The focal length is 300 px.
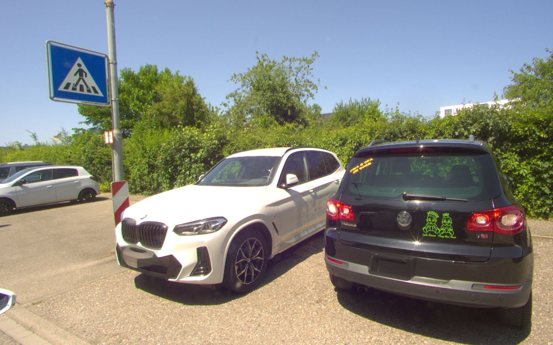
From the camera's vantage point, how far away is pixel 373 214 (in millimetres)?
2484

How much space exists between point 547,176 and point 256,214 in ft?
20.3

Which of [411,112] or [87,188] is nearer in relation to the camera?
[411,112]

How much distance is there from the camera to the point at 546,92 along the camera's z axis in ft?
27.4

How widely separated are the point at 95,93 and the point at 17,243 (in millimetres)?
3849

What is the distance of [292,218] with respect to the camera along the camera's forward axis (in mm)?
4263

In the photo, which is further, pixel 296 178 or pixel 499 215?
pixel 296 178

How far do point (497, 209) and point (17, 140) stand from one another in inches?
1213

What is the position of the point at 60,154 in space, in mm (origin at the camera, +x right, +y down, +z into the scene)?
(-12732, -1032, 18197)

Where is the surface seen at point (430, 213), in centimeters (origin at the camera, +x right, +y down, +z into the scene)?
(120, 31, 232)

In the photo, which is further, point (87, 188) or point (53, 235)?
point (87, 188)

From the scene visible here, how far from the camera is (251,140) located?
10.5 meters

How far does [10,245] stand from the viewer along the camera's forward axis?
6.22 metres

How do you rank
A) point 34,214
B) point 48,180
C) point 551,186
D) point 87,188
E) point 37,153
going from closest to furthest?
point 551,186 < point 34,214 < point 48,180 < point 87,188 < point 37,153

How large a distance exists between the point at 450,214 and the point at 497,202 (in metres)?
0.34

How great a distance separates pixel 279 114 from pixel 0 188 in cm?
1130

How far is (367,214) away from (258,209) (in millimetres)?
1521

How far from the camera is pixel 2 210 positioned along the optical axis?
9.87 meters

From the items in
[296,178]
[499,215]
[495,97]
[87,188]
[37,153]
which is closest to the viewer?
[499,215]

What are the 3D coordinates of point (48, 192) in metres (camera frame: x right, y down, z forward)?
(-7.99, 0.70, 10.78)

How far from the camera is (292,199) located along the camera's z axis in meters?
4.32

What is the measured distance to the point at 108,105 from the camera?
505cm

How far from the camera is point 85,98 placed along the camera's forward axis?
15.5ft
